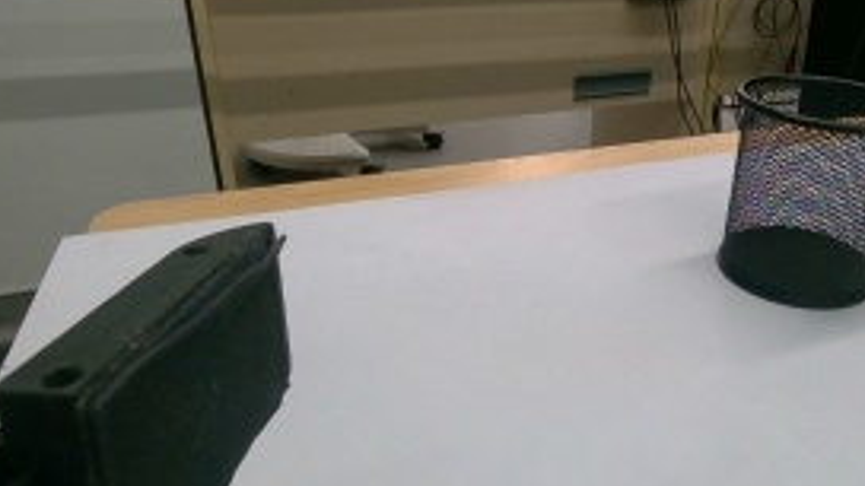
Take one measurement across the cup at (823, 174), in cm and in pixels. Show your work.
Real size ~ 12.5 cm
Endpoints: (806, 307), (836, 81)
Size in pixels = sqrt((836 - 806)**2 + (307 - 81)**2) = 228 px
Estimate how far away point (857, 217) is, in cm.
32.6
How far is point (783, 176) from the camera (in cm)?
32.7
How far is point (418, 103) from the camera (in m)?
1.538
